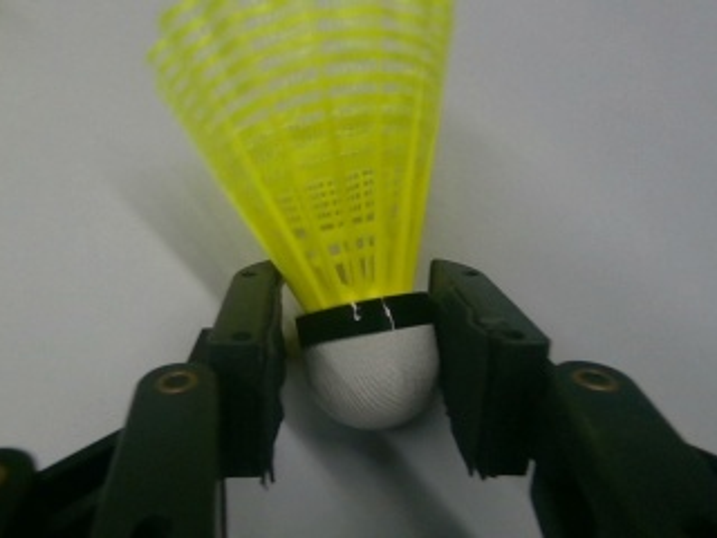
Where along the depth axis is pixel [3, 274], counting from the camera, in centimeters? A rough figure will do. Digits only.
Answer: 11
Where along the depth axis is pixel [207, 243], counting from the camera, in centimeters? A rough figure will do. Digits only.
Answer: 12
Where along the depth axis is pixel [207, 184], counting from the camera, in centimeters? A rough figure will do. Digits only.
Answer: 13
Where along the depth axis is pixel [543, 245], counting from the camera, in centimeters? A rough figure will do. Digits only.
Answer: 13
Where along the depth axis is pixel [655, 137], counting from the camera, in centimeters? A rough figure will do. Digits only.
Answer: 14
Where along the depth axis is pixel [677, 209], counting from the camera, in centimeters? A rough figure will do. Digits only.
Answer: 13
